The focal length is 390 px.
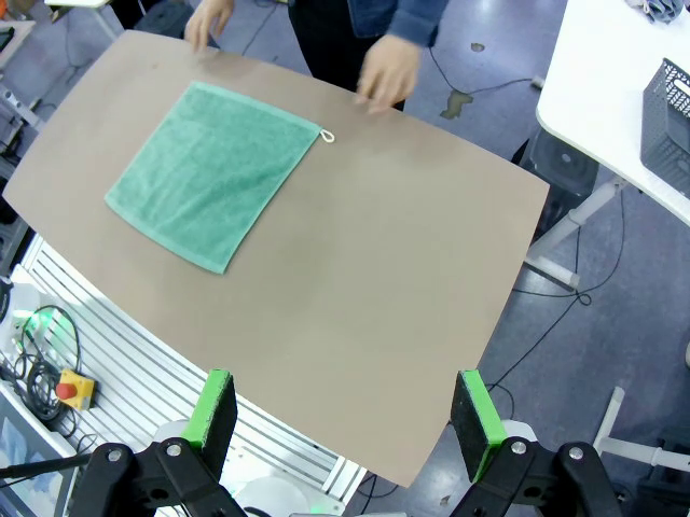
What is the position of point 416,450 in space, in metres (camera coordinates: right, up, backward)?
(0.111, -0.292, -0.563)

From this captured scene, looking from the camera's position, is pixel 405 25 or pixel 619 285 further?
pixel 619 285

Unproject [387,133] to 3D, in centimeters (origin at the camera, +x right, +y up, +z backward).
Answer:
(7.8, 25.3, -71.4)

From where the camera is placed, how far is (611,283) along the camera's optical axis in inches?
58.79

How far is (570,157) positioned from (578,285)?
0.596 meters

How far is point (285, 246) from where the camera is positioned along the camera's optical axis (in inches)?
26.05

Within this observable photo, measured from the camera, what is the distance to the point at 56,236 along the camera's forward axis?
69.8cm

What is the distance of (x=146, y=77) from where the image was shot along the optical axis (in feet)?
2.632

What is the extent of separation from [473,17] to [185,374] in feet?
7.803

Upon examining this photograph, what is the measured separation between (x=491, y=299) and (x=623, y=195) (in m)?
1.569

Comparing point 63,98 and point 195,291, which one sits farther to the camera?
point 63,98

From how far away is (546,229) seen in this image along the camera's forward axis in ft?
4.844

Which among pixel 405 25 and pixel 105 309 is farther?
pixel 105 309

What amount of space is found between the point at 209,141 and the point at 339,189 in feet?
0.951

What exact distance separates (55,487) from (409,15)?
1.231 m

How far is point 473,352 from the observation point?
59.9cm

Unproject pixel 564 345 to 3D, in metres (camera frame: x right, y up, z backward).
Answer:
(0.915, -0.335, -1.444)

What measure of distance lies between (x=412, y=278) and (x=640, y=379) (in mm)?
1513

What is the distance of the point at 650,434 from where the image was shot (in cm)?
128.5

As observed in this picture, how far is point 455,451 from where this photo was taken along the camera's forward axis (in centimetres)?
138.3

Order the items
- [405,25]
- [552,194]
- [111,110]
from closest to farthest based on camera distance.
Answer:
[405,25] < [111,110] < [552,194]

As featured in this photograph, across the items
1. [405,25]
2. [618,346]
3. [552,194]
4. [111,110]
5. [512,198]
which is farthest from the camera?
[618,346]

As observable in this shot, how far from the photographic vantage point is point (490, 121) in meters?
1.719
